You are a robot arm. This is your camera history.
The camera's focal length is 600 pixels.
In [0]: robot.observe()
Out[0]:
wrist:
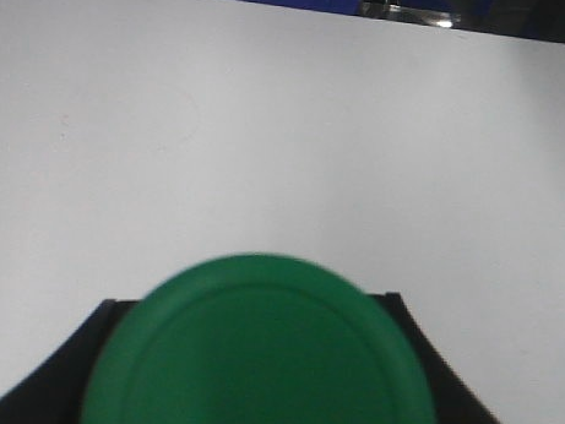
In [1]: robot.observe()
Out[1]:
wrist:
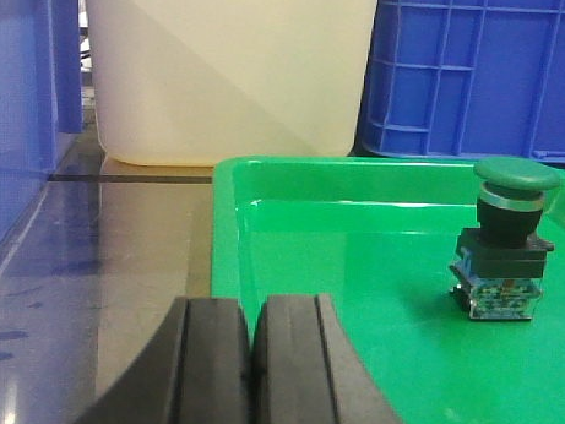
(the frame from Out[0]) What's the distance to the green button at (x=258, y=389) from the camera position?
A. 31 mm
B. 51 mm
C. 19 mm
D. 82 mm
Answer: D
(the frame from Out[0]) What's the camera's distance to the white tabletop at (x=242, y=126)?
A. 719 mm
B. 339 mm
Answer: B
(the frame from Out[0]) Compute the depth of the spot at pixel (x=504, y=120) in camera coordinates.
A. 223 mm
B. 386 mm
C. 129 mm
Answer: B
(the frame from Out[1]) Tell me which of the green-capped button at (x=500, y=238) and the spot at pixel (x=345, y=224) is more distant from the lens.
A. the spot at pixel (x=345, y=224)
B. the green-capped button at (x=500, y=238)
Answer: A
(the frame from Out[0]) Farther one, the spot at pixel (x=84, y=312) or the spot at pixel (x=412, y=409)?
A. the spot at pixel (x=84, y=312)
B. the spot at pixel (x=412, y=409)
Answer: A
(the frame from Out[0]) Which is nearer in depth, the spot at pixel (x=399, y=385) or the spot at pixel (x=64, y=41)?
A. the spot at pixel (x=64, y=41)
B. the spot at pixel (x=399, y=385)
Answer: B
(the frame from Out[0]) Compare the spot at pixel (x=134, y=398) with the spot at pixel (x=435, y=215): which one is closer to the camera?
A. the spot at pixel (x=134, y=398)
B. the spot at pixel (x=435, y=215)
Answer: A
